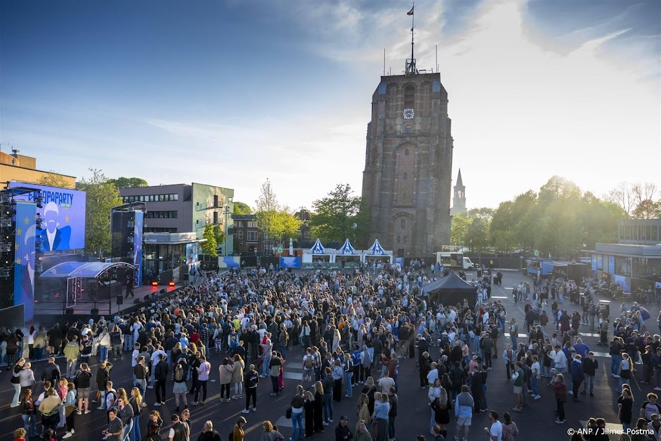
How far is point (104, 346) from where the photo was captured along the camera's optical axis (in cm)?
1408

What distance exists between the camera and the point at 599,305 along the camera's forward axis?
20297 mm

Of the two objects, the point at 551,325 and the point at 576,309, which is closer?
the point at 551,325

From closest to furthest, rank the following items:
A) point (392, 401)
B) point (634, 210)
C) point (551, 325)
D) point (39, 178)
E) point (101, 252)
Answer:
point (392, 401), point (551, 325), point (101, 252), point (39, 178), point (634, 210)

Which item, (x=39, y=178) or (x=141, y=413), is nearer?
(x=141, y=413)

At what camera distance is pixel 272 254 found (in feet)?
192

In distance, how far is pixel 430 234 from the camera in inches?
2221

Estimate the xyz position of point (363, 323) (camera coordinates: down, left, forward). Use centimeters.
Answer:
(383, -123, 1535)

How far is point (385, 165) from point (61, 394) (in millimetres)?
53693

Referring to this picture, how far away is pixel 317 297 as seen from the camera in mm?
21188

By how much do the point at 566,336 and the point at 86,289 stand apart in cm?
2611

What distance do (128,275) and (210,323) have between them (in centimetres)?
1374

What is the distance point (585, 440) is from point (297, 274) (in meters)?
34.3

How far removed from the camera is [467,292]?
21.4 metres

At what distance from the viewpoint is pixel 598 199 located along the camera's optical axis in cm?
6206

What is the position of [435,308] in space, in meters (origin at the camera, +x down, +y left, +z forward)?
(4.50, -5.33, 21.05)

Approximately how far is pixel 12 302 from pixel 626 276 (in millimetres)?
38662

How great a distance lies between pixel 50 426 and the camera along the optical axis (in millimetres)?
9125

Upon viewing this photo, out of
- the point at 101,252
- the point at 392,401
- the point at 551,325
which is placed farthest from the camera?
the point at 101,252

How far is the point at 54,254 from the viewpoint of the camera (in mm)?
31797

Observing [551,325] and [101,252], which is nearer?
[551,325]

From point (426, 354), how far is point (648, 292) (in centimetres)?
2381

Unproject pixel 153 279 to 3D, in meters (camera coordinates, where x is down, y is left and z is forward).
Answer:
(4.76, 14.35, 33.53)
